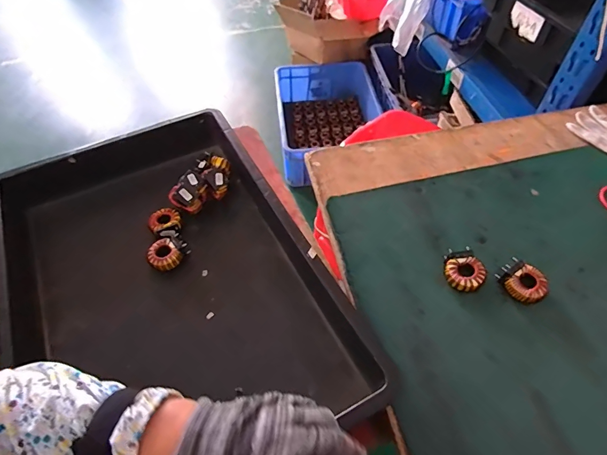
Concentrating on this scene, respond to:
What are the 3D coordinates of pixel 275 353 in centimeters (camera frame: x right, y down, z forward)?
(-3.5, 16.0, 49.2)

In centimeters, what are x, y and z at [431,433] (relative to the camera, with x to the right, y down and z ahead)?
(13.4, 21.6, 40.3)

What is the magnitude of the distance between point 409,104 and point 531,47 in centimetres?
69.5

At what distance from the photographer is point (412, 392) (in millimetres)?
429

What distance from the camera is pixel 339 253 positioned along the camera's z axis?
0.538 m

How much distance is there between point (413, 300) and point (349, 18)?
5.316ft

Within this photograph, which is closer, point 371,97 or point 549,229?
point 549,229

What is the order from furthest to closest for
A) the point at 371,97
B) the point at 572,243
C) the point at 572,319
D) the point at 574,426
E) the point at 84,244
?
the point at 371,97 > the point at 84,244 > the point at 572,243 > the point at 572,319 > the point at 574,426

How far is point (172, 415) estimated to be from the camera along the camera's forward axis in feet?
0.911

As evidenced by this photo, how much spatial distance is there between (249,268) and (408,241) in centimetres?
23.1

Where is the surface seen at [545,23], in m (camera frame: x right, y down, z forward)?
(0.529, -0.445, 0.843)

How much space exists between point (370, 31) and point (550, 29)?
1.090 m

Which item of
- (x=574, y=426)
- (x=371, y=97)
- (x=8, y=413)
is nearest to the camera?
(x=8, y=413)

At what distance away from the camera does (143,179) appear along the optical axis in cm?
66.8

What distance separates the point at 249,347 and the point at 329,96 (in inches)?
61.03

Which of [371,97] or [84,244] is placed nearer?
[84,244]

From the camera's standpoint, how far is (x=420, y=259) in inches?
21.10

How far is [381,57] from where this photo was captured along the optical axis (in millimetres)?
1713

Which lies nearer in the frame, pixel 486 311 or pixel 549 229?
pixel 486 311

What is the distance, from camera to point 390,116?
1.060 meters

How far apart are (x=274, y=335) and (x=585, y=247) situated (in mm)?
449

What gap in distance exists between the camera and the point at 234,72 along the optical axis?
207.5 centimetres

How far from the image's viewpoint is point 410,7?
1.238 m
